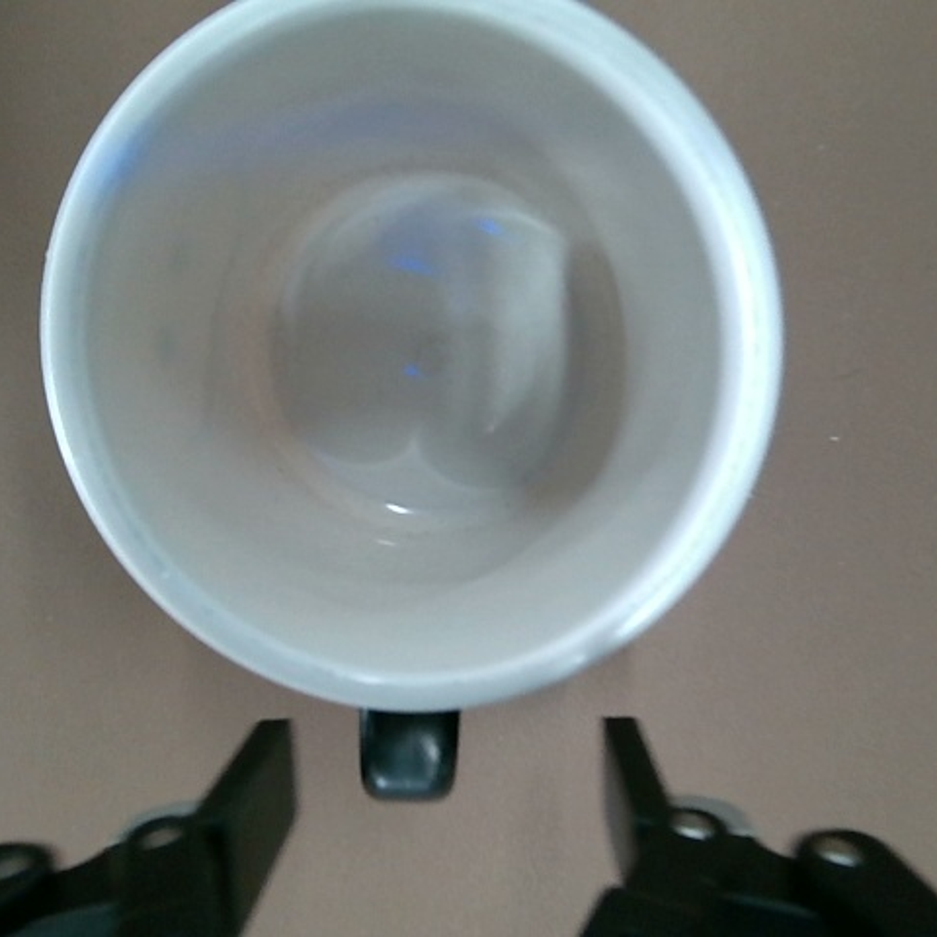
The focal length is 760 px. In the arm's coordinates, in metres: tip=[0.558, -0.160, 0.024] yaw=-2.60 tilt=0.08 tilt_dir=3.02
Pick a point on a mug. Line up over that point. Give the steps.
Mug: at (407, 352)
Where the gripper would land: (448, 690)
Gap right in the picture ≈ -0.006 m
Gap up in the picture ≈ 0.084 m
Picture right, in the arm's axes = (cos(yaw), sin(yaw)) = (cos(-2.60), sin(-2.60)) = (-0.857, -0.516)
Picture up, in the arm's axes = (-sin(yaw), cos(yaw)) = (0.516, -0.857)
Move = gap right × picture right + gap up × picture up = -0.006 × (-0.857, -0.516) + 0.084 × (0.516, -0.857) = (0.048, -0.069) m
New position = tip + move = (0.558, -0.160) + (0.048, -0.069) = (0.606, -0.229) m
Distance to move = √(0.048² + (-0.069)²) = 0.084 m
Lined up to begin with (within 0.02 m)? 0.084 ≥ 0.02, so no
